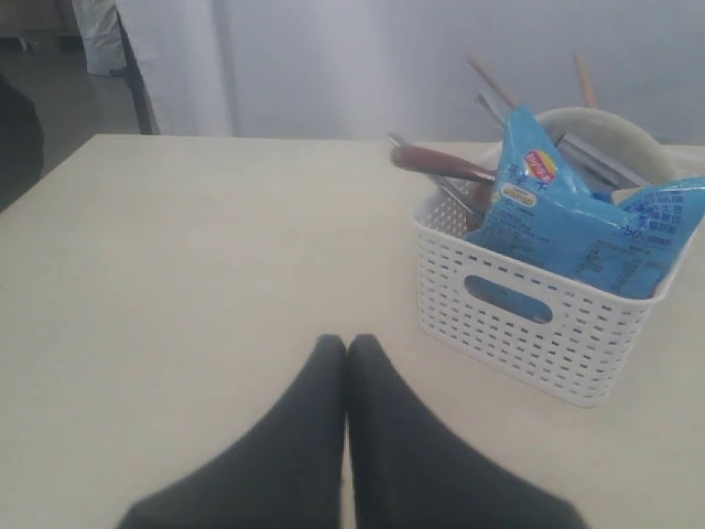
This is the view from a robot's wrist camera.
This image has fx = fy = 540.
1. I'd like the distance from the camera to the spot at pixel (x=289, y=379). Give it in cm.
The depth is 36.1 centimetres.
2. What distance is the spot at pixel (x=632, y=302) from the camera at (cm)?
Roughly 27.5 centimetres from the viewpoint.
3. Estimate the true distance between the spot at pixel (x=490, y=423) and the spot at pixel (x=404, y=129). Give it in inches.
Somewhere around 29.2 inches.
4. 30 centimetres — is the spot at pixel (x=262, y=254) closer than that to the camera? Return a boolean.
false
